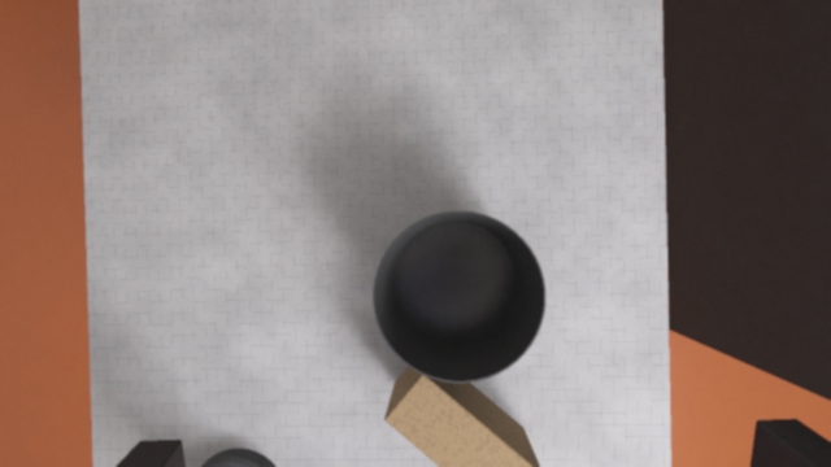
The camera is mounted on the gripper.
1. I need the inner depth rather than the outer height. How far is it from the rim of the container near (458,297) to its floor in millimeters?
98
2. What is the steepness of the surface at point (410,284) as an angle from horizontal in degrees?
0
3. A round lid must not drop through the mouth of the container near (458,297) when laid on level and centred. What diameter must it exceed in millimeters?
115
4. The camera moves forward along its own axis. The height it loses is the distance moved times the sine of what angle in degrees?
87
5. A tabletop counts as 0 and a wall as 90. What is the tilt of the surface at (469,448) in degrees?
0
